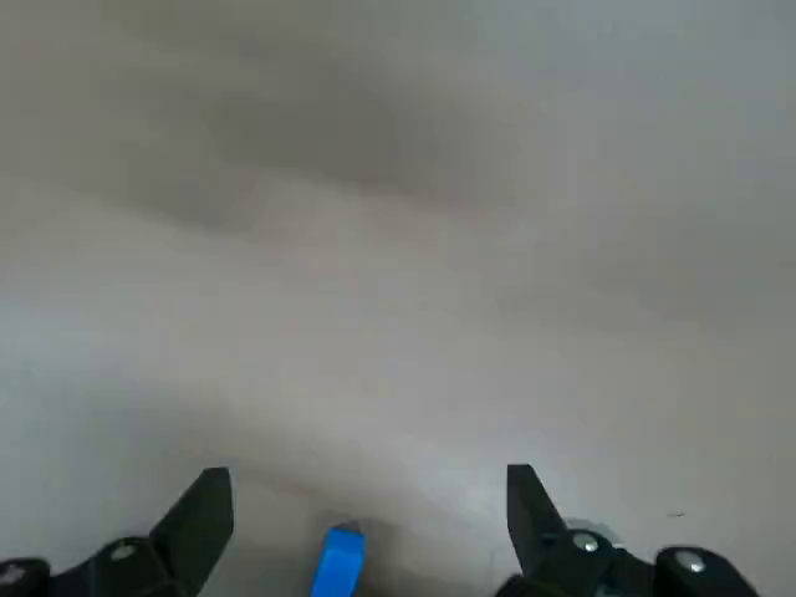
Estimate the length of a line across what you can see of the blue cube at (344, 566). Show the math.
Actual span ≈ 2.2 cm
Endpoints: (319, 560), (361, 570)
Apparent span = sqrt((361 - 319)^2 + (570 - 560)^2) = 43 px
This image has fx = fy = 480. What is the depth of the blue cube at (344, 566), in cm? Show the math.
Depth = focal length * actual span / apparent span = 480 * 2.2 / 43 = 24.6 cm
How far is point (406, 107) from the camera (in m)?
0.231
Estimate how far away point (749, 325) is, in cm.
25.1
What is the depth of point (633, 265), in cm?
24.5
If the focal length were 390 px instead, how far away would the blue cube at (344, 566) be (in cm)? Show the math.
Depth = focal length * actual span / apparent span = 390 * 2.2 / 43 = 20.0 cm
